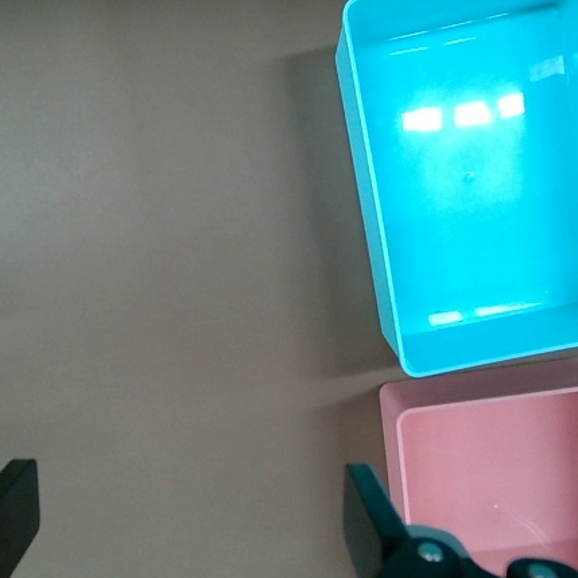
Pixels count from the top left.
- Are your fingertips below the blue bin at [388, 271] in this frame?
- Yes
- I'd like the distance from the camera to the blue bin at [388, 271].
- 17.5 inches
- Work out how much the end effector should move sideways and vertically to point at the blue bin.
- Right: 5.9 inches; up: 1.5 inches
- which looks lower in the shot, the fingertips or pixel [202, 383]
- The fingertips
